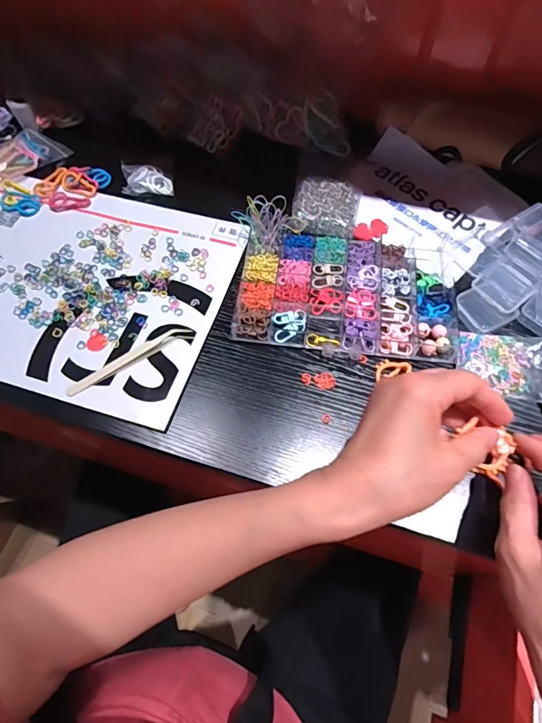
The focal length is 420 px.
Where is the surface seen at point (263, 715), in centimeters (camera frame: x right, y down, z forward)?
(-0.6, 31.0, 37.2)

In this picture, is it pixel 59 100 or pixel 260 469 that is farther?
pixel 59 100

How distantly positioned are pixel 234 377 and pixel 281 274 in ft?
0.398

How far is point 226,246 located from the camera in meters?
0.451

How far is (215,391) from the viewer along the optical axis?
0.380 metres

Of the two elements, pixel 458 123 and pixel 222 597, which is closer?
pixel 458 123

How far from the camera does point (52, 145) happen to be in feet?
1.703

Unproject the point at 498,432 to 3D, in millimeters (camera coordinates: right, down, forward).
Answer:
(162, 50, 302)

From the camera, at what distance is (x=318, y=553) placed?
62.7cm

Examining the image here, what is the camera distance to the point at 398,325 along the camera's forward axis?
40.4 centimetres

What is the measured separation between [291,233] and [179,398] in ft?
0.708

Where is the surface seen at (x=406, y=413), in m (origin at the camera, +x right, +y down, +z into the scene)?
(0.082, 0.031, 0.257)

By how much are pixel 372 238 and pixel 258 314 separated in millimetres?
157

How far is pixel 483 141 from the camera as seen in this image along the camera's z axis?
1.544ft

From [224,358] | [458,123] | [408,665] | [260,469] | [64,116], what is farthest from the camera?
[408,665]

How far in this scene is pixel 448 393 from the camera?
264 millimetres

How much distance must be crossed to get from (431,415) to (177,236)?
32.6 cm

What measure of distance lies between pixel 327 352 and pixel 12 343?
0.965ft

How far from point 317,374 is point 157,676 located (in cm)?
32.0

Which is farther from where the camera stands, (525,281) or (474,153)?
(474,153)

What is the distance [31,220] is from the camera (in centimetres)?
47.4

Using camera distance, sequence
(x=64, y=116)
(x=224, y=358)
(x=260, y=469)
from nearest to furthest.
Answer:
(x=260, y=469), (x=224, y=358), (x=64, y=116)

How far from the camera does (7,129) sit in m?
0.533
